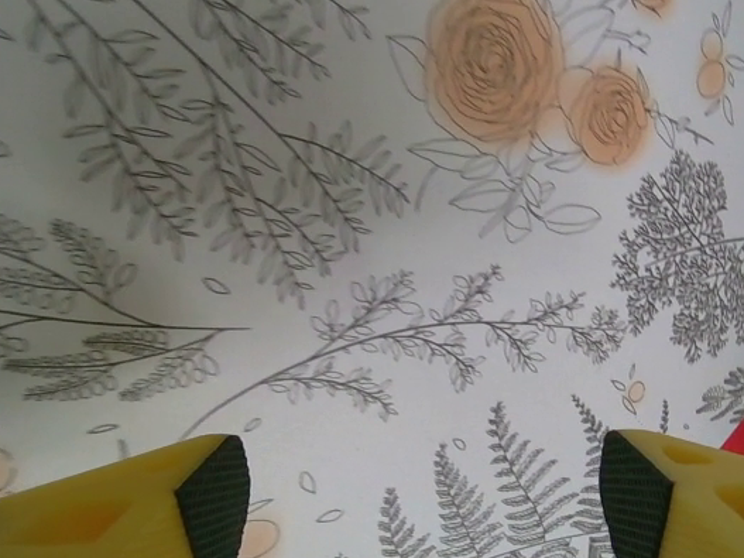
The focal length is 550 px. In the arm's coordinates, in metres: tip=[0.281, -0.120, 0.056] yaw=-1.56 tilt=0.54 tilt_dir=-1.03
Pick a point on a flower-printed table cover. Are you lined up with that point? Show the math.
Flower-printed table cover: pixel (415, 204)
Spot straight below the gripper: (338, 370)
Gap right in the picture ≈ 0.020 m
Gap up in the picture ≈ 0.039 m
Picture right, in the arm's axes = (cos(yaw), sin(yaw)) = (cos(-1.56), sin(-1.56)) = (0.011, -1.000)
Picture up, in the arm's axes = (-sin(yaw), cos(yaw)) = (1.000, 0.011)
Move = gap right × picture right + gap up × picture up = 0.020 × (0.011, -1.000) + 0.039 × (1.000, 0.011) = (0.039, -0.020) m
Target = tip + move = (0.281, -0.120) + (0.039, -0.020) = (0.320, -0.140) m
Length of the move = √(0.039² + (-0.020)²) = 0.044 m
Lined up (within 0.02 m)? 0.044 ≥ 0.02, so no
